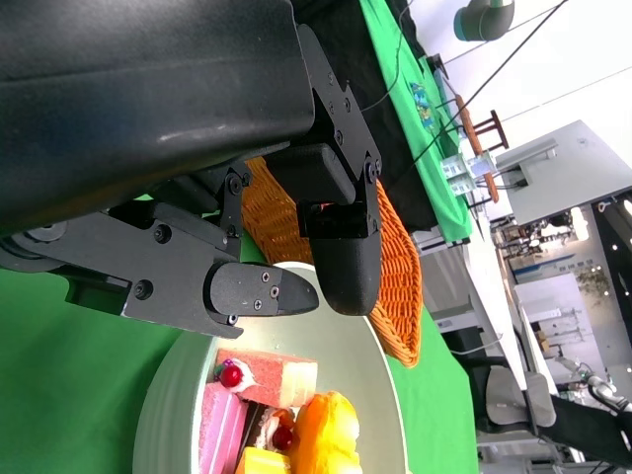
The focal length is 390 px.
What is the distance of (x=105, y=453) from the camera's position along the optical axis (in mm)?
209

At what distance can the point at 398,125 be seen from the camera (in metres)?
0.918

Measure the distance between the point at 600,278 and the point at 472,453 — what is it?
5.287m

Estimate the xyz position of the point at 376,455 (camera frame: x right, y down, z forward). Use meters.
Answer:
(0.044, 0.178, 0.313)

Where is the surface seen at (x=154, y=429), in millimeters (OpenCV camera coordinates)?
(-79, 90, 180)

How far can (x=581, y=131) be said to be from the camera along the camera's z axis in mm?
1427

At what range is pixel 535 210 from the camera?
1.259 metres

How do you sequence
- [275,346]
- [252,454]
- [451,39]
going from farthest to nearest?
[451,39] > [275,346] > [252,454]

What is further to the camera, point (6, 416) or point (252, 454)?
point (252, 454)

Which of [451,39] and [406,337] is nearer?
[406,337]

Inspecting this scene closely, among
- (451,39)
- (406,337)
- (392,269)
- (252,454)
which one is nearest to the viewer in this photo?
(252,454)

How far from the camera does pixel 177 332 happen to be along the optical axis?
270 millimetres

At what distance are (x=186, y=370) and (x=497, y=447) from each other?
2762 millimetres

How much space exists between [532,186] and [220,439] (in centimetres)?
140.3

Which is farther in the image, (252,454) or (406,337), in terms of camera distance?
(406,337)

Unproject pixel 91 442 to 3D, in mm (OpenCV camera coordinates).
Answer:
(-125, 110, 205)

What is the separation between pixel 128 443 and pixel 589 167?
1.474 meters

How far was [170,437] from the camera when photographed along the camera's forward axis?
164mm

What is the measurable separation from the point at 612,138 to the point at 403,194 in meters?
1.525

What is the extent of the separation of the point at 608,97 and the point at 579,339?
14.299 feet

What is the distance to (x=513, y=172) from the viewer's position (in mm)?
1458

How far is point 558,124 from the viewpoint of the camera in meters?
1.855

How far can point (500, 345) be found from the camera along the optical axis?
4.104ft
